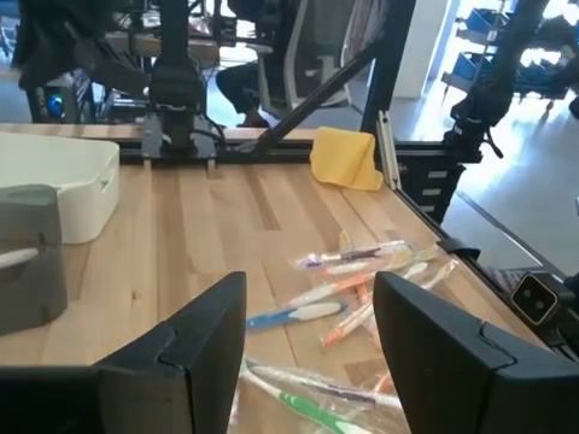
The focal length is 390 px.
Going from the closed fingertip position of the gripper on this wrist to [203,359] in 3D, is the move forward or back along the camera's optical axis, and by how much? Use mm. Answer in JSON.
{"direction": "back", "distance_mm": 47}

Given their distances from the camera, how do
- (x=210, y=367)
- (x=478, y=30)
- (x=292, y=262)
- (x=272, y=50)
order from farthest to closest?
1. (x=478, y=30)
2. (x=272, y=50)
3. (x=292, y=262)
4. (x=210, y=367)

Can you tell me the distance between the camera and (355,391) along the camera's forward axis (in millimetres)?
335

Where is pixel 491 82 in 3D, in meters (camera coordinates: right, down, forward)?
(0.386, -0.257, 0.752)

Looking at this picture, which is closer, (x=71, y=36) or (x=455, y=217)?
(x=71, y=36)

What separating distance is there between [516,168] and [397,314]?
371.0cm

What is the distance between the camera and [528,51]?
27.72 inches

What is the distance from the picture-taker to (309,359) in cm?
36.3

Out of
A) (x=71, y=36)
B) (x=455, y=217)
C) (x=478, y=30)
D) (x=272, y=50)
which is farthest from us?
(x=478, y=30)

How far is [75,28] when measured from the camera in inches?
12.58

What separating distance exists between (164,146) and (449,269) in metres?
0.490

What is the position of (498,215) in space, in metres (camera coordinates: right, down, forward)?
(1.336, -0.011, 2.511)

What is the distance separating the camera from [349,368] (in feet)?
1.185

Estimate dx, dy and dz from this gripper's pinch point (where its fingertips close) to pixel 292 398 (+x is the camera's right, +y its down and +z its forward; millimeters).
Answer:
(-5, 131, 212)

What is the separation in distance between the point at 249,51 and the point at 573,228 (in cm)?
229.3

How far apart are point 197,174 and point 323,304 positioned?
0.345 m

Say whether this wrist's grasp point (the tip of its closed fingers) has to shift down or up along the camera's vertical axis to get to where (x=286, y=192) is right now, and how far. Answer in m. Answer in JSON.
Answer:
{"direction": "up", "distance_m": 0.060}

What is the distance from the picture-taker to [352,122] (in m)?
0.757

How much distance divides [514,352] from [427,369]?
0.72 inches

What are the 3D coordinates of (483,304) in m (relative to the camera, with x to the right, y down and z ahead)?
(0.228, 0.103, 0.461)

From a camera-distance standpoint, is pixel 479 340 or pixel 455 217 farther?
pixel 455 217

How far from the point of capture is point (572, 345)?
410 mm

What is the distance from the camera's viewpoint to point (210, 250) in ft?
1.591

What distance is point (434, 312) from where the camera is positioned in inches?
3.11

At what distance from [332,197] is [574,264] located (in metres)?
2.116

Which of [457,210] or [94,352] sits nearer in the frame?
[94,352]

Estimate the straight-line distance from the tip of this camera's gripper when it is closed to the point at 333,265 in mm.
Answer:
379
